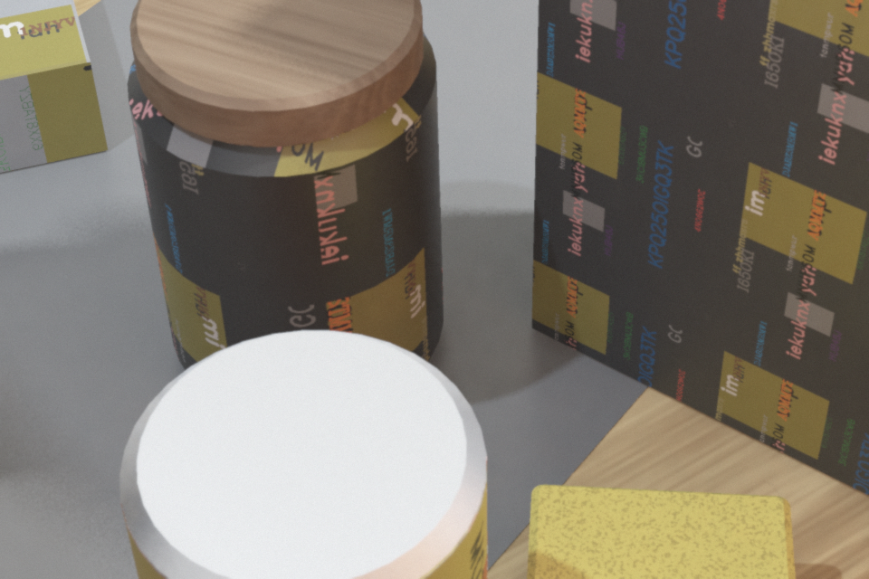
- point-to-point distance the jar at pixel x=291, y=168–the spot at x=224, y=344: 70 mm
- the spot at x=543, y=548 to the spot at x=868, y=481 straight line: 100 mm
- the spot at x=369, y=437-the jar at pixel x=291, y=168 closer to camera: The spot at x=369, y=437
